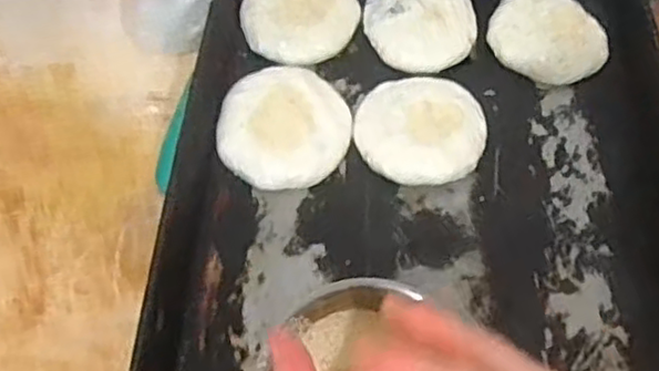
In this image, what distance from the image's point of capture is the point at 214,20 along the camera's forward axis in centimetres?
63.7

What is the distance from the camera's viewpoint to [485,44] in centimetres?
68.3

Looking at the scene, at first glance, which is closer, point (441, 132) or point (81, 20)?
point (441, 132)

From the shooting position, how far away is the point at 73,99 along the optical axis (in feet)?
2.19

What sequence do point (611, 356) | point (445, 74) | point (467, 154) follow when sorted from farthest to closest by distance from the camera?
1. point (445, 74)
2. point (467, 154)
3. point (611, 356)

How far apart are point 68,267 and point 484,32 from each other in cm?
42.0

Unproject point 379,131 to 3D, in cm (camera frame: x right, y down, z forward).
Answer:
(4.3, -4.6, 61.3)

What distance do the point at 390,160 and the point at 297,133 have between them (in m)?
0.08

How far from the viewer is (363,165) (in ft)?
2.03

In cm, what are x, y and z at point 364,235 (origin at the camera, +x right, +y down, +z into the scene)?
(2.9, 3.9, 58.9)

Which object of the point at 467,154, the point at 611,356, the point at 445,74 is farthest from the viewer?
the point at 445,74

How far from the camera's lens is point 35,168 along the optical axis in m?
0.64

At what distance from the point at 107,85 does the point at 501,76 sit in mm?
363

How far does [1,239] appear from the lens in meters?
0.61

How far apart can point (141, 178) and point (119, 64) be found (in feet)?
0.42

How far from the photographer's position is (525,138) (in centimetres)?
64.0

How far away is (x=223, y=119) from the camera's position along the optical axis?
616 mm

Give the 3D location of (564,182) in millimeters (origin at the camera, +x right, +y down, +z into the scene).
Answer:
(203, -3, 621)

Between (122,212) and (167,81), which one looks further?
(167,81)

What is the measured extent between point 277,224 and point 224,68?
0.15m

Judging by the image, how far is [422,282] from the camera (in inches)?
22.43

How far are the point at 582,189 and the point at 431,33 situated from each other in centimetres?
19.5

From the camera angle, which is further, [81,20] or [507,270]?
[81,20]
